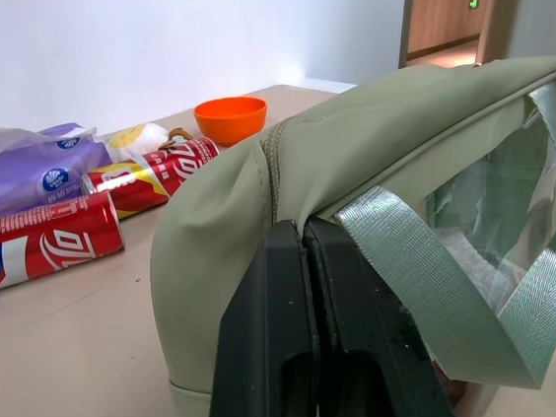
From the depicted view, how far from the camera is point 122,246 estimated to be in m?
0.349

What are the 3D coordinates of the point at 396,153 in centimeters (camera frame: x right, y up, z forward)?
(3.5, 1.6, 11.7)

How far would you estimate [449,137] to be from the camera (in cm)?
12.4

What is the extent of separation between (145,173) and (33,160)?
11.1 cm

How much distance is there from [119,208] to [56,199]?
6.4 centimetres

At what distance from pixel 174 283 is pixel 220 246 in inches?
0.80

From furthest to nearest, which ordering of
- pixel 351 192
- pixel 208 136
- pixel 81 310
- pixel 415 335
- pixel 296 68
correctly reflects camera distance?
pixel 296 68 > pixel 208 136 > pixel 81 310 > pixel 351 192 > pixel 415 335

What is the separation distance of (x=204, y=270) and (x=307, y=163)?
0.146ft

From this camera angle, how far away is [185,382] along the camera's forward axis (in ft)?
0.433

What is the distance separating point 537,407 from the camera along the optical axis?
0.208 m

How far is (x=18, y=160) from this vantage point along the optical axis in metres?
0.381

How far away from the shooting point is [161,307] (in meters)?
0.125

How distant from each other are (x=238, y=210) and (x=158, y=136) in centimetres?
37.6

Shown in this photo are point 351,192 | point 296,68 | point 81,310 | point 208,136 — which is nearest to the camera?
point 351,192

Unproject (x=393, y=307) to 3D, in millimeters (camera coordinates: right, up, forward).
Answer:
(19, -16, 66)

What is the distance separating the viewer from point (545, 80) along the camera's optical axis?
15.0cm

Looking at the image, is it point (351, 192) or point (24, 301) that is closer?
point (351, 192)

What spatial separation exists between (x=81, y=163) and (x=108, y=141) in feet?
0.240

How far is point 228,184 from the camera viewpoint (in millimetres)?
120

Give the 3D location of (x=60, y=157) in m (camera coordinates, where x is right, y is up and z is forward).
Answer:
(-0.222, 0.053, 0.391)

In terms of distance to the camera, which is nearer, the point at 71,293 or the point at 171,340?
the point at 171,340

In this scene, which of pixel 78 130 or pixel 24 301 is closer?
pixel 24 301

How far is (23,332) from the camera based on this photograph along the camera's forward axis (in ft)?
0.885
